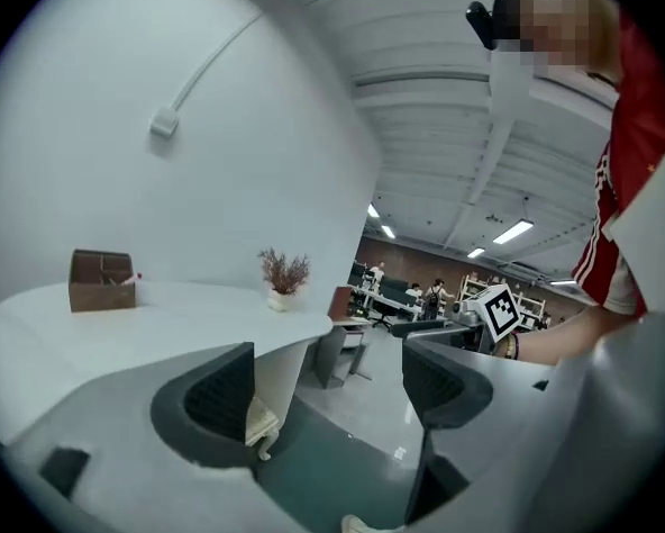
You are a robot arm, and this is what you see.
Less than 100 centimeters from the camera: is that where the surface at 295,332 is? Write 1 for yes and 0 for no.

1

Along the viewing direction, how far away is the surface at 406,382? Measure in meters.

0.077 meters

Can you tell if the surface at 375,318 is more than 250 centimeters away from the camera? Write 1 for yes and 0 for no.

1

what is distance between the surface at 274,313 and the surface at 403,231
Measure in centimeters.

528.5 centimeters

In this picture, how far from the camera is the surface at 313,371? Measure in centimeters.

183.3 centimeters

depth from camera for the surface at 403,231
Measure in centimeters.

512.8 centimeters

